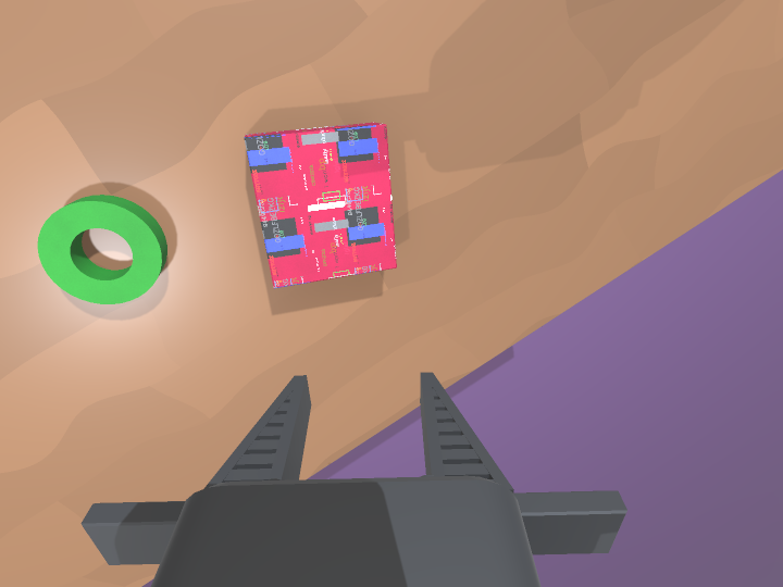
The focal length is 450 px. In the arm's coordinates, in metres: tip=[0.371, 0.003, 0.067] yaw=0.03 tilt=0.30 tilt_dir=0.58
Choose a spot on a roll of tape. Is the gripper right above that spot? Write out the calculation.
Roll of tape: at (85, 273)
Going straight down, the gripper lands at: (317, 259)
Error right in the image ≈ -0.135 m
Error up in the image ≈ 0.001 m
Image right, in the arm's axes = (cos(yaw), sin(yaw)) = (cos(0.03), sin(0.03)) = (1.000, 0.030)
Image up, in the arm's axes = (-sin(yaw), cos(yaw)) = (-0.030, 1.000)
Move = error right × image right + error up × image up = -0.135 × (1.000, 0.030) + 0.001 × (-0.030, 1.000) = (-0.135, -0.003) m
New position = tip + move = (0.371, 0.003) + (-0.135, -0.003) = (0.236, 0.000) m
Length of the move = √((-0.135)² + (-0.003)²) = 0.135 m
Lined up (within 0.02 m)? 0.135 ≥ 0.02, so no
